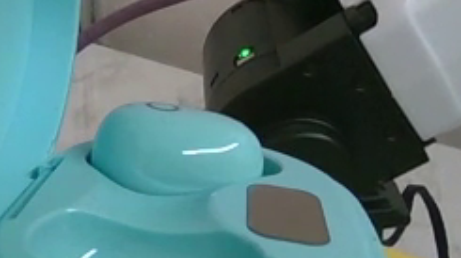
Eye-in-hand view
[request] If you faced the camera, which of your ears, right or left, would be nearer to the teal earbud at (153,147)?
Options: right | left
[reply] right
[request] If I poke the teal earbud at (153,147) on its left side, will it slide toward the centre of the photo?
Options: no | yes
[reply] yes
